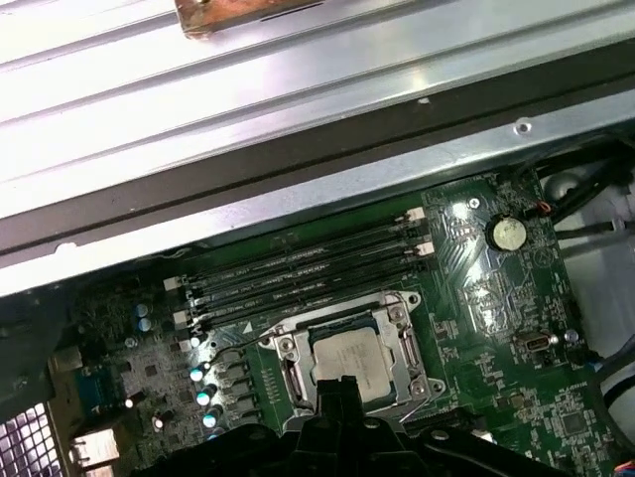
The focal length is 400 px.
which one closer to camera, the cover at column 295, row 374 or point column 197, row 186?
point column 197, row 186
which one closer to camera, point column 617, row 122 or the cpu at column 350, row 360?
point column 617, row 122
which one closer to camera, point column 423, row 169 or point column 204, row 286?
point column 423, row 169
